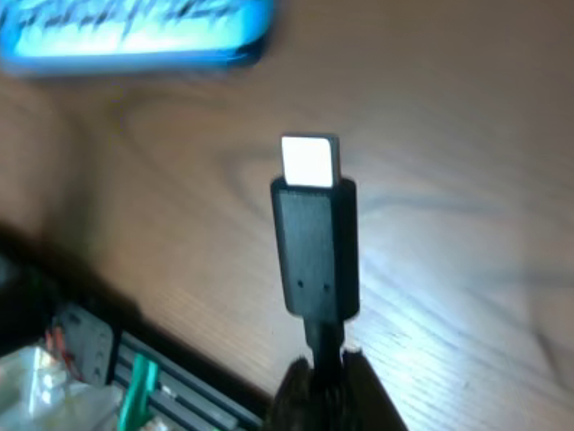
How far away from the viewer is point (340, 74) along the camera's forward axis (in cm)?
29.5

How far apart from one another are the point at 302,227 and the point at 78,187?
0.39 metres

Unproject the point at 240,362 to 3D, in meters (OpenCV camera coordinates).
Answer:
(-0.036, 0.118, 0.378)

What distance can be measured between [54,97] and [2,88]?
2.73 inches

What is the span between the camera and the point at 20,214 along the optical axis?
0.47 meters

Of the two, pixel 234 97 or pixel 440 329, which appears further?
pixel 234 97

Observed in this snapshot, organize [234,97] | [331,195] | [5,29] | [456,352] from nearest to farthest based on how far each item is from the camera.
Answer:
[331,195] < [456,352] < [234,97] < [5,29]

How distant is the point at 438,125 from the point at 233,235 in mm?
169

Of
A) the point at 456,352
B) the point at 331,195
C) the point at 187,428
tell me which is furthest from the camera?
the point at 187,428

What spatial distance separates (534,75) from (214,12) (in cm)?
20.8

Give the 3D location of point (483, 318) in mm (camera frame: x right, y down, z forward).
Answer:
(122, 64, 282)

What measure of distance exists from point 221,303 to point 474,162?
21.8cm

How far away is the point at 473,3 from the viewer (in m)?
0.25

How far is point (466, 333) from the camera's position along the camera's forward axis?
0.29m

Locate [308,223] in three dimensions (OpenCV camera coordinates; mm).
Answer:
(4, 1, 86)

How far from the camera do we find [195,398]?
37.8 centimetres

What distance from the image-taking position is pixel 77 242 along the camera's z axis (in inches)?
17.41

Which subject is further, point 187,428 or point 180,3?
point 187,428

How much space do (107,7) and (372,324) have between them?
0.31 metres

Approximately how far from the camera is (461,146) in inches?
10.60

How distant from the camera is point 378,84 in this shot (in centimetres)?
28.5

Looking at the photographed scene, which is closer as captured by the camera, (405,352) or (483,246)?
(483,246)

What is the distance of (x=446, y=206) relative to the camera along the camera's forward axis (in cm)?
28.0
